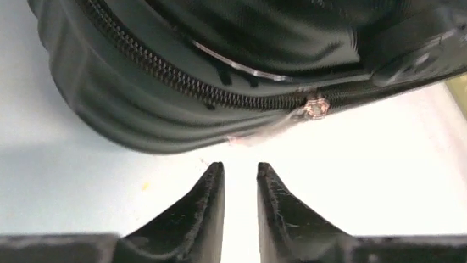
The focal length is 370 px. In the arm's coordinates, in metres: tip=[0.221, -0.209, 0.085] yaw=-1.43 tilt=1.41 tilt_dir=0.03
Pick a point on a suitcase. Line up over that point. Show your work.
Suitcase: at (228, 30)
Spot straight below the gripper: (164, 212)
Gap right in the picture ≈ -0.037 m (measured in the arm's xy plane; from this camera angle, the point appears right of the landing spot)
Gap up in the picture ≈ 0.017 m
Picture right, in the arm's axes = (cos(yaw), sin(yaw)) = (cos(-1.43), sin(-1.43)) = (0.140, -0.990)
Picture up, in the arm's axes = (-sin(yaw), cos(yaw)) = (0.990, 0.140)
Move = gap right × picture right + gap up × picture up = -0.037 × (0.140, -0.990) + 0.017 × (0.990, 0.140) = (0.012, 0.039) m
Target = tip + move = (0.221, -0.209) + (0.012, 0.039) = (0.233, -0.170) m
Distance to move = √(0.012² + 0.039²) = 0.041 m
Lined up already (within 0.02 m)? 0.041 ≥ 0.02, so no
